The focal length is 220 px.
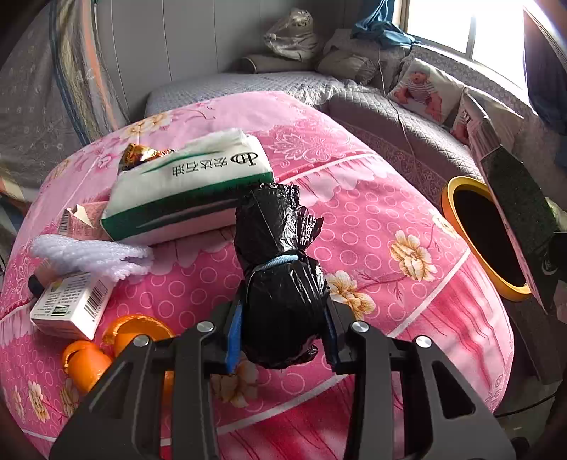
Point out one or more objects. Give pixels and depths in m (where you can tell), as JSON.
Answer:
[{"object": "carton", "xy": [517, 205]}, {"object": "knotted black bag", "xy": [280, 280], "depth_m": 0.100}, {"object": "small barcoded box", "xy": [71, 304]}, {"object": "white foam net", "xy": [89, 255]}, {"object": "white-and-green tissue pack", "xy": [188, 184], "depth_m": 0.154}, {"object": "pink flowered cloth", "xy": [372, 212], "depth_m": 0.200}]

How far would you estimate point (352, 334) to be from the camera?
7.4 centimetres

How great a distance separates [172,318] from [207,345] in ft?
0.299

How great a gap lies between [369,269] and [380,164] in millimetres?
169

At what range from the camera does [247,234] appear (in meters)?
0.126

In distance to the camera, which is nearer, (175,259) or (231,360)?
(231,360)

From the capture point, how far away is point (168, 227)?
16.7cm

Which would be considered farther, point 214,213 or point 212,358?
point 214,213

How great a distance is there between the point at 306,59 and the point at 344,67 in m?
0.391

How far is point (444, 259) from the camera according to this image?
0.536ft

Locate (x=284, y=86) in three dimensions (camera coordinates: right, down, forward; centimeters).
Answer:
(0.4, -77.0, 98.8)

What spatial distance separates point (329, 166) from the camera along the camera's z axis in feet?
0.811

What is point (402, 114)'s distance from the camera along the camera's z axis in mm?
821

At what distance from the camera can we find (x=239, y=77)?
3.971 ft

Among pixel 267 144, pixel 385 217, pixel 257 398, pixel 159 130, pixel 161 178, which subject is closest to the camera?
pixel 257 398

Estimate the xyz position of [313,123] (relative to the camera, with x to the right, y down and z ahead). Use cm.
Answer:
(4.9, -17.4, 32.4)

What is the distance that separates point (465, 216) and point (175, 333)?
54.1cm

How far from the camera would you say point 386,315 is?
13.6cm
